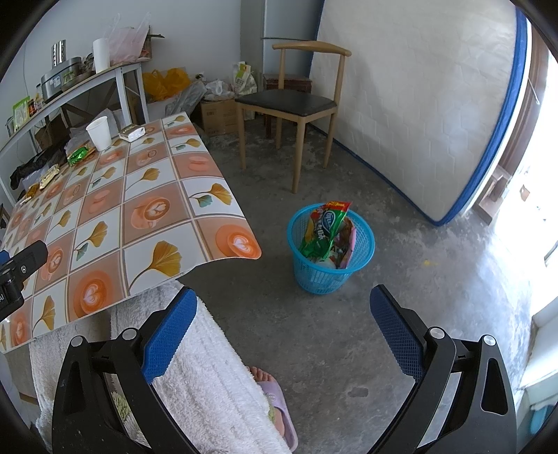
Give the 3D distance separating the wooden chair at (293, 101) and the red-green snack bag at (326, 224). 63.4 centimetres
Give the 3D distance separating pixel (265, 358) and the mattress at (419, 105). 124.1 centimetres
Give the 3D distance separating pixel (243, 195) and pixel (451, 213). 104.1 centimetres
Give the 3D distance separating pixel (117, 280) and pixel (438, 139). 118.6 centimetres
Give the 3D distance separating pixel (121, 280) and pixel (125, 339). 15.7 centimetres
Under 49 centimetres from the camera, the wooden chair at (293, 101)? no
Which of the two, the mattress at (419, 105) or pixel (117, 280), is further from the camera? the mattress at (419, 105)
